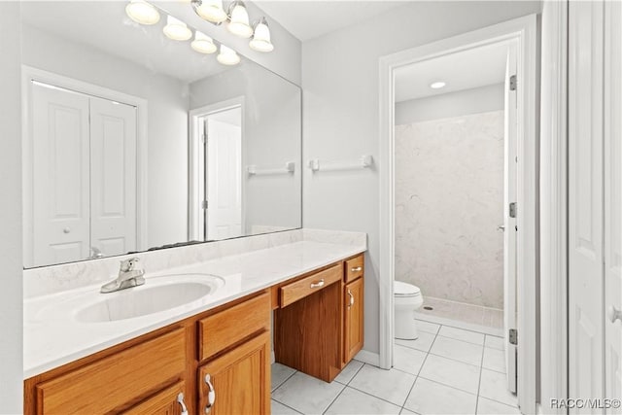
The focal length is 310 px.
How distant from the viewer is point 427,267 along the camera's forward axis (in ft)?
10.9

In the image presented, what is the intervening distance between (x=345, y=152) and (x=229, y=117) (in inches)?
31.6

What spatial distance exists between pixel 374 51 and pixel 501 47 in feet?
3.49

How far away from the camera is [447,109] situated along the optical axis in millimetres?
3236

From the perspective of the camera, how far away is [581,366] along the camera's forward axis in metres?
1.10

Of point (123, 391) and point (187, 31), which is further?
point (187, 31)

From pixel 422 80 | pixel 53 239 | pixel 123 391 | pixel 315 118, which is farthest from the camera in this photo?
pixel 422 80

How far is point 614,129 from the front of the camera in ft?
2.65

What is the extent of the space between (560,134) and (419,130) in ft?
7.32

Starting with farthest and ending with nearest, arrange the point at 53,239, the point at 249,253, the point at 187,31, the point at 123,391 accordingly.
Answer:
1. the point at 249,253
2. the point at 187,31
3. the point at 53,239
4. the point at 123,391

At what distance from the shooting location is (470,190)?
10.1 feet

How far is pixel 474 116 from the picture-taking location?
3070 mm

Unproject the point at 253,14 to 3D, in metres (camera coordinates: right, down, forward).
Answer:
(-0.37, -1.24, 1.96)

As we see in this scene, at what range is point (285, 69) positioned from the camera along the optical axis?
7.27 ft

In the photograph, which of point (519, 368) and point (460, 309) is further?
point (460, 309)

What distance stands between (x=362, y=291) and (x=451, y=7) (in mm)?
1812

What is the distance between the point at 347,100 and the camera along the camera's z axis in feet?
6.98

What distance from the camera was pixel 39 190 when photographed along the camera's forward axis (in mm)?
1096

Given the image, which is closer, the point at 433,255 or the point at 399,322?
the point at 399,322

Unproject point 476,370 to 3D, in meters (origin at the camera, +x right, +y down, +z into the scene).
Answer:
(1.07, 1.05, 1.97)

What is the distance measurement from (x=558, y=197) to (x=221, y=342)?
4.66ft

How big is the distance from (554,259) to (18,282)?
1.67m

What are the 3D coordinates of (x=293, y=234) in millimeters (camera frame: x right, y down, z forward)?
(-133, 201, 2256)
